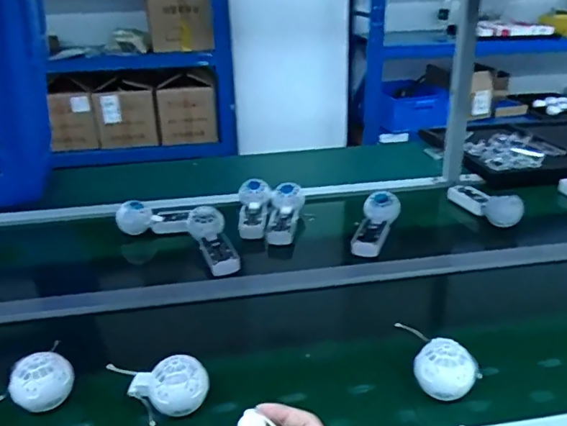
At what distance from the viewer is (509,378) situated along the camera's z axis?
0.611 meters

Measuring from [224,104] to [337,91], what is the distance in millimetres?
573

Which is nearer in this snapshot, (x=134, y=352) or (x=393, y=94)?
(x=134, y=352)

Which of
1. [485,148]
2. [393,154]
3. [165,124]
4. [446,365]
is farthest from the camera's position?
[165,124]

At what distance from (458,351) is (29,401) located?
0.474m

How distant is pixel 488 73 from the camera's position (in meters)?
2.539

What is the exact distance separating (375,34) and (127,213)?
1.795 m

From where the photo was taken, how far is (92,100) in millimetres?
2411

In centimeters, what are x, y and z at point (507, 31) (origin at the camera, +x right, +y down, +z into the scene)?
(104.8, -85.0, 242.6)

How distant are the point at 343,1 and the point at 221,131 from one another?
2.773 ft

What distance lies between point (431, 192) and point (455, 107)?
21.2 cm

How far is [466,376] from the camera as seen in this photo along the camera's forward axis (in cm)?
56.6

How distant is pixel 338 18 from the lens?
247.5cm

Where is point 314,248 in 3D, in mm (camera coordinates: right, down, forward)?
(65, 75, 1096)

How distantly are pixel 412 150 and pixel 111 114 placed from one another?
140.5 centimetres

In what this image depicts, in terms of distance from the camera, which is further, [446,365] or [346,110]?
[346,110]

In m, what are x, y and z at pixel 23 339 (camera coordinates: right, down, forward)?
(-0.375, 0.182, 0.747)

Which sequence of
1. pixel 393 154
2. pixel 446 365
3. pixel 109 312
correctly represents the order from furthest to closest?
pixel 393 154 > pixel 109 312 > pixel 446 365

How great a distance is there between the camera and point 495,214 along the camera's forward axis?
938 millimetres

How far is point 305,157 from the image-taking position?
6.235 ft

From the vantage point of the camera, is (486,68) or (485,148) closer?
(485,148)

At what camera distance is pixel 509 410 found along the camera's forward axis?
1.889ft

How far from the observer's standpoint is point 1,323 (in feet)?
2.418
